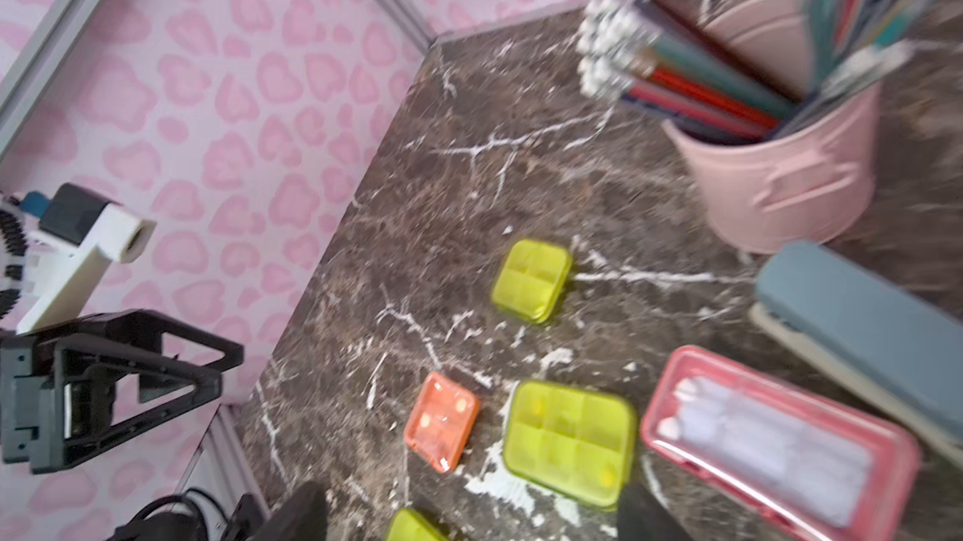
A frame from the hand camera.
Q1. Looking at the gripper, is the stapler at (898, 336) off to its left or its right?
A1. right

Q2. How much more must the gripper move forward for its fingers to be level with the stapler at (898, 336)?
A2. 88 millimeters

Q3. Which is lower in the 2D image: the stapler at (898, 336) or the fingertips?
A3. the fingertips

